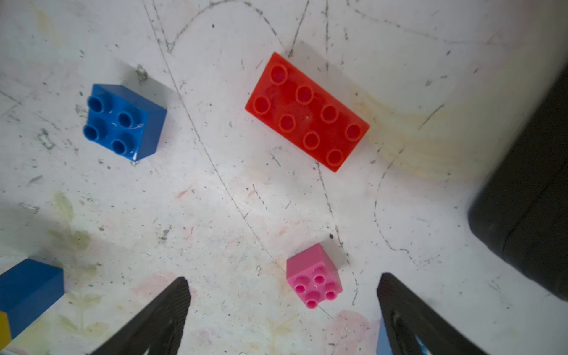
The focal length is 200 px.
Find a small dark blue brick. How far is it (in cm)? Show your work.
Location: (125, 121)
Opposite edges: (110, 149), (135, 93)
Apparent size = sqrt((135 - 110)^2 + (149 - 93)^2) = 61 px
True size ≈ 3.4 cm
Depth = focal length * true size / apparent size = 200 * 3.4 / 61 = 11.1 cm
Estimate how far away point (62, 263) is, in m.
0.178
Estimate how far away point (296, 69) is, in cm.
10.3
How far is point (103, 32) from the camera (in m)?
0.117
